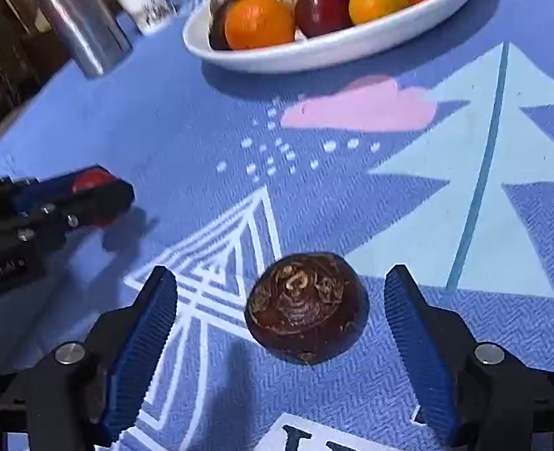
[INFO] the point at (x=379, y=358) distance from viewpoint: 5.3in
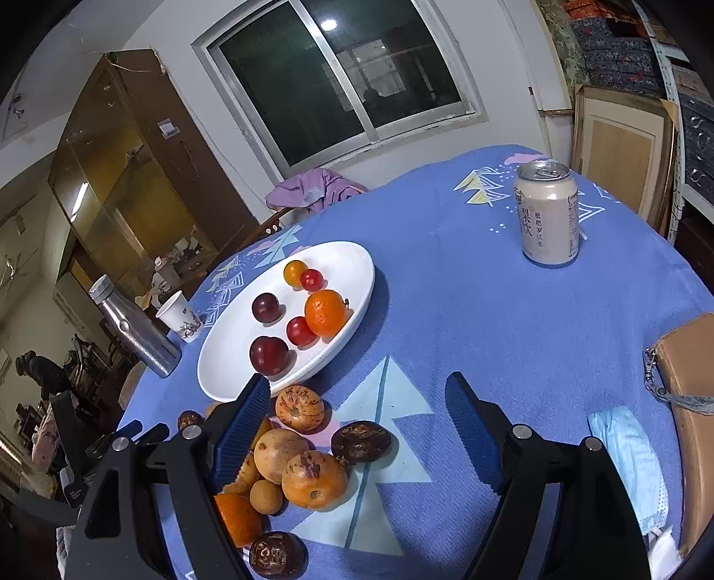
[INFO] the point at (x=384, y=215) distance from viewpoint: 17.7in
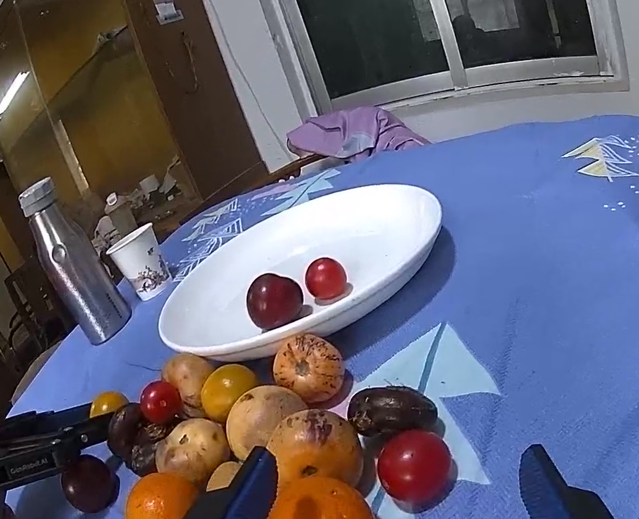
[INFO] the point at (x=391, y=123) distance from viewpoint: 45.5in
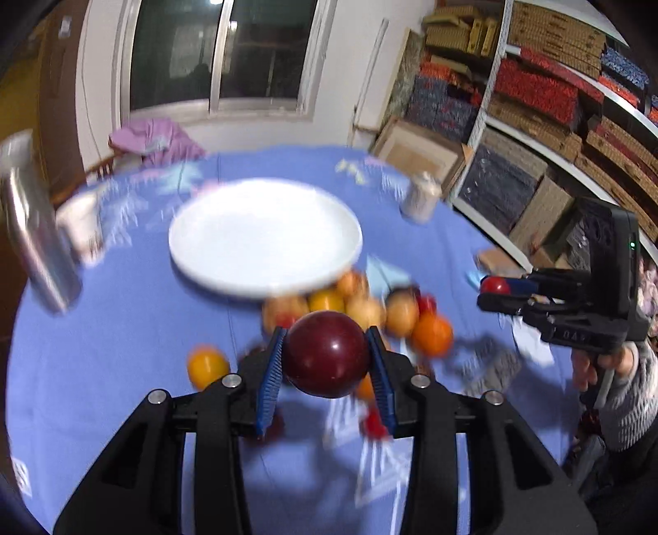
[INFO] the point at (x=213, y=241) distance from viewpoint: 12.5in
